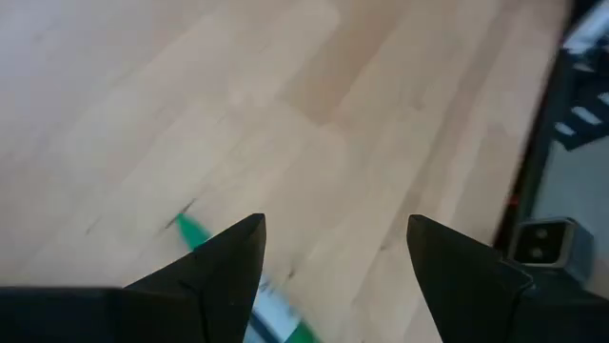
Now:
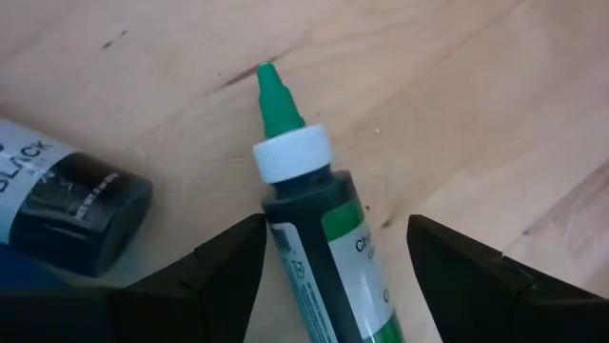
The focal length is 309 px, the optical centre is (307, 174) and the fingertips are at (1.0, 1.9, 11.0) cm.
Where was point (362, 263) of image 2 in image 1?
[266, 295]
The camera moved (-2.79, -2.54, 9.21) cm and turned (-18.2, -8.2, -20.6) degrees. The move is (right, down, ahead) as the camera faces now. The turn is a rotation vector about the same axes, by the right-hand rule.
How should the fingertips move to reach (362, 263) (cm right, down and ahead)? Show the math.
Same point in image 1: (266, 295)
Lens distortion: small
Without the rotation = (266, 295) rotated by (18.2, 8.2, 20.6) degrees = (291, 180)
Disparity in y = 180 - 263 = -83 px
Pixels from centre = 180 - 174 = 6 px
Depth = (focal length × move down - pixels from centre × move ahead) / disparity = (309 × (-2.54) - 6 × 9.21) / (-83) = (-784.86 - 55.26) / (-83) = -840.12 / (-83) = 10.1 cm
Right of the camera = (x - centre x) × depth / focal length = (362 - 307) × 10.1 / 309 = 1.8 cm
Down from the camera = (y - centre y) × depth / focal length = (263 - 174) × 10.1 / 309 = 2.9 cm
From the fingertips = (right, down, depth) - fingertips = (1.8, 2.9, 10.1) - (1.0, 1.9, 11.0) = (0.8, 1.0, -0.9) cm
Between the fingers? yes
